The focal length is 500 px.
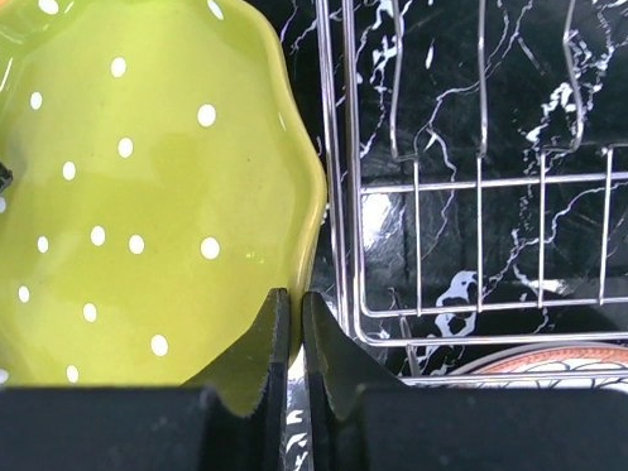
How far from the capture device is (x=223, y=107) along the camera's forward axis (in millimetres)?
166

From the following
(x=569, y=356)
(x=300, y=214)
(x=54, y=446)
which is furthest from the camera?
(x=569, y=356)

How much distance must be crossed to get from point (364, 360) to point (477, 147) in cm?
19.7

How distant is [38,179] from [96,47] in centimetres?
6.1

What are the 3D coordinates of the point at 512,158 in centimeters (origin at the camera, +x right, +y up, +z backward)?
(10.3, 4.0, -26.0)

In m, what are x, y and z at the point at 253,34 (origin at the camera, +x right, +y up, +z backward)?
(-0.019, 0.062, -0.153)

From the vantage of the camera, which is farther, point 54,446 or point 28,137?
point 28,137

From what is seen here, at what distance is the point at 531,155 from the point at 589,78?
0.154 feet

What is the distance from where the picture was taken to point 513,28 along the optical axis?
249 mm

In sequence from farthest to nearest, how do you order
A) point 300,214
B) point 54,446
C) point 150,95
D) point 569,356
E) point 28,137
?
point 569,356
point 28,137
point 150,95
point 300,214
point 54,446

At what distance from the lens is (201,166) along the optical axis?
0.171m

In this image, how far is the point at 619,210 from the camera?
0.864ft

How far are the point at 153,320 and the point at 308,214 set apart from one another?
3.08 inches

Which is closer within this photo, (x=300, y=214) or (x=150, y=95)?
(x=300, y=214)

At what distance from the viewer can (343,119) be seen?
0.259m

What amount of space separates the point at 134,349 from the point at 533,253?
0.207 m

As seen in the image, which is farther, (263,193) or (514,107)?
(514,107)

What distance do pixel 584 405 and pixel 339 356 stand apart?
0.062 m

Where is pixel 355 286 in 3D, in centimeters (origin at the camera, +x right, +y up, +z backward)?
(2.3, -2.8, -27.3)

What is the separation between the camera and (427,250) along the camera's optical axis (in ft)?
0.885

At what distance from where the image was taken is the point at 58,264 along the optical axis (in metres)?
0.202

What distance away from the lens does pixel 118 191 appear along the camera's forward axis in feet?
0.616

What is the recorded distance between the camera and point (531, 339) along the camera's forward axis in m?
0.226
